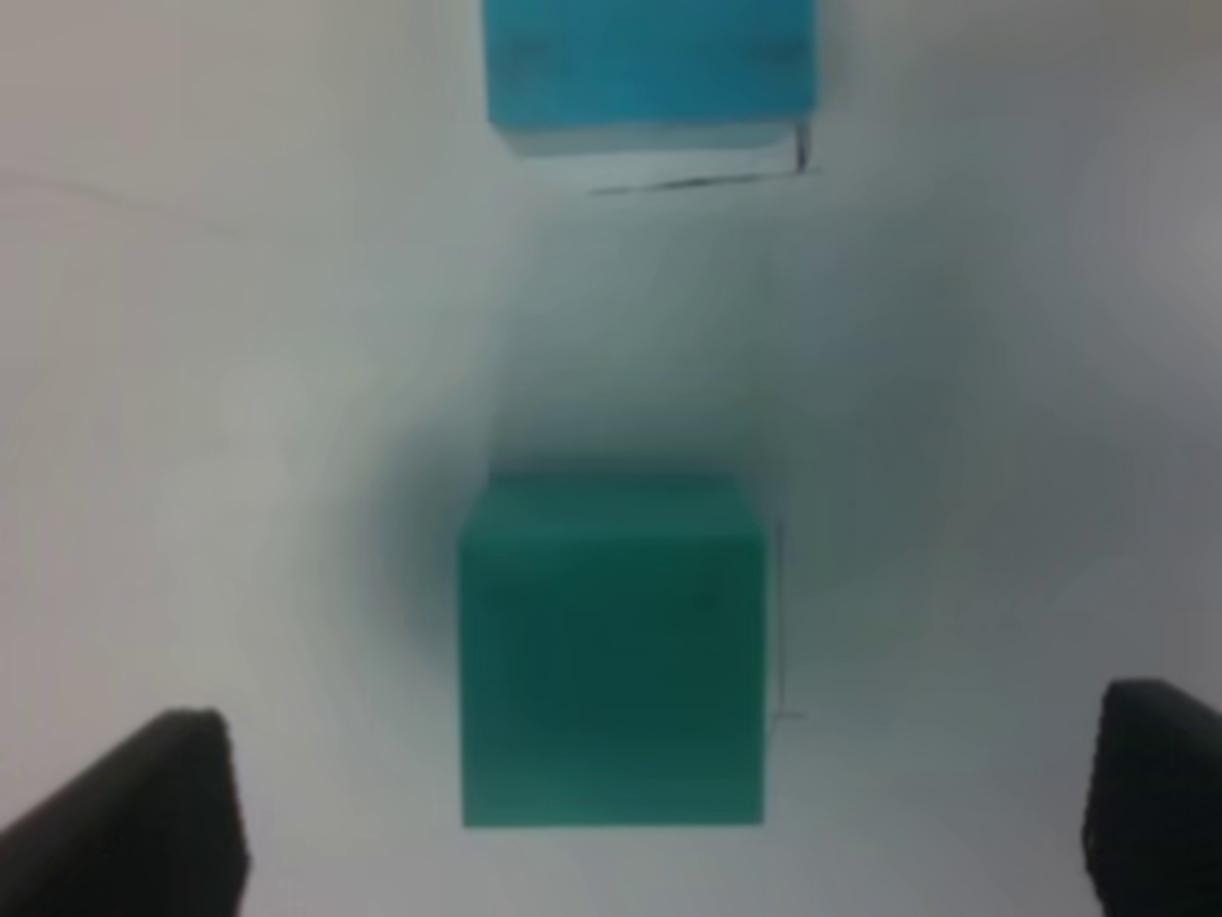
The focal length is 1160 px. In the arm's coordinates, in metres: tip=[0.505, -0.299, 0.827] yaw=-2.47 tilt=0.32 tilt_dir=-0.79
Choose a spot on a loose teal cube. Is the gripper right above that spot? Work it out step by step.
Loose teal cube: pixel (611, 652)
Where the gripper would land: (635, 677)
Offset right in the picture ≈ -0.004 m
Offset up in the picture ≈ 0.003 m
Picture right, in the arm's axes = (cos(yaw), sin(yaw)) = (cos(-2.47), sin(-2.47)) = (-0.783, -0.622)
Picture up, in the arm's axes = (-sin(yaw), cos(yaw)) = (0.622, -0.783)
Move = offset right × picture right + offset up × picture up = -0.004 × (-0.783, -0.622) + 0.003 × (0.622, -0.783) = (0.005, 0.000) m
New position = tip + move = (0.505, -0.299) + (0.005, 0.000) = (0.510, -0.299) m
Length of the move = √(0.005² + 0.000²) = 0.005 m
Lined up (within 0.02 m)? 0.005 < 0.02, so yes
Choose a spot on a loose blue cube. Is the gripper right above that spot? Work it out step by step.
Loose blue cube: pixel (648, 65)
Where the gripper would land: (635, 677)
Offset right in the picture ≈ 0.001 m
Offset up in the picture ≈ 0.075 m
Picture right, in the arm's axes = (cos(yaw), sin(yaw)) = (cos(-2.47), sin(-2.47)) = (-0.783, -0.622)
Picture up, in the arm's axes = (-sin(yaw), cos(yaw)) = (0.622, -0.783)
Move = offset right × picture right + offset up × picture up = 0.001 × (-0.783, -0.622) + 0.075 × (0.622, -0.783) = (0.046, -0.059) m
New position = tip + move = (0.505, -0.299) + (0.046, -0.059) = (0.551, -0.358) m
Length of the move = √(0.046² + (-0.059)²) = 0.075 m
Lined up (within 0.02 m)? 0.075 ≥ 0.02, so no
